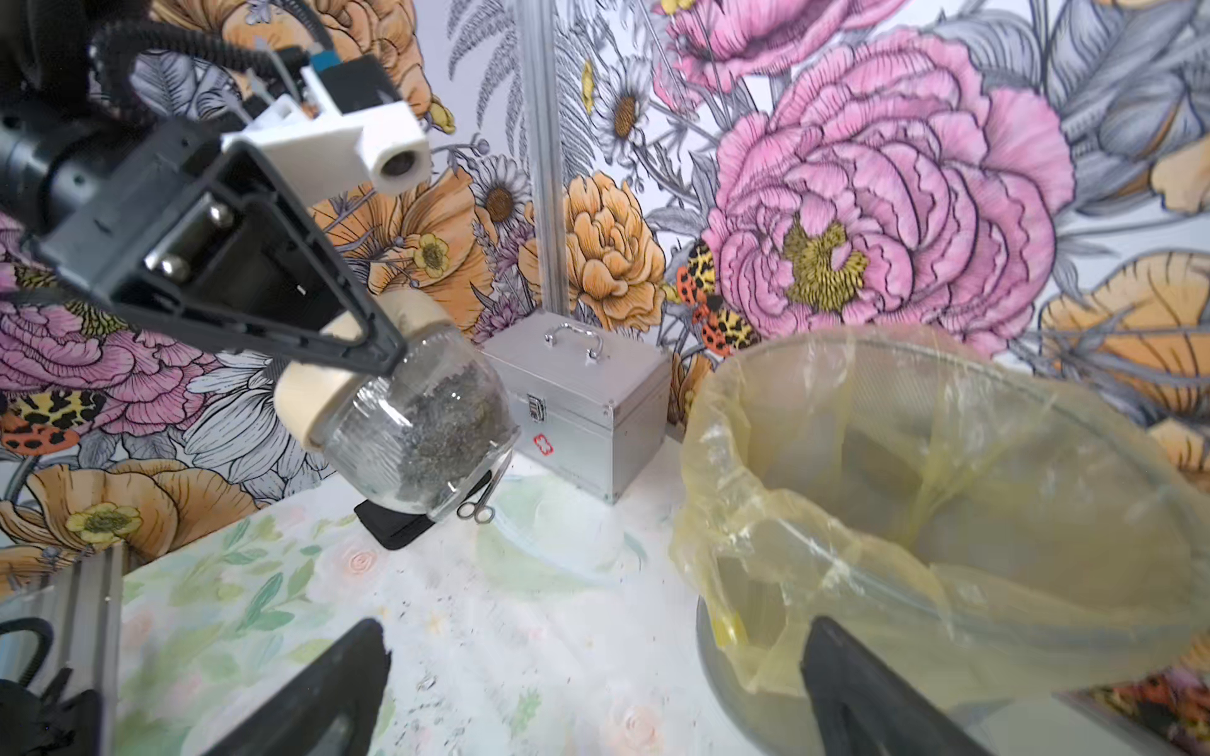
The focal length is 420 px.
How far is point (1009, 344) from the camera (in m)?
0.371
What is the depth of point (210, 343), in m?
0.147
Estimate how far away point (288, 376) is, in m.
0.183
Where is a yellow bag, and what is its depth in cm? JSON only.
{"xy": [922, 494], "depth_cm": 35.9}
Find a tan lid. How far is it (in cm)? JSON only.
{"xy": [312, 389], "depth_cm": 17.7}
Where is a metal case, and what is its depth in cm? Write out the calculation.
Position in the image: (586, 379)
Opposite edges: (538, 461), (604, 330)
Size in the image = sqrt((604 - 538)^2 + (461 - 330)^2) = 147 px
Physical size: about 20.7 cm
Depth = focal length * physical size / size in the image = 420 * 20.7 / 147 = 59.1 cm
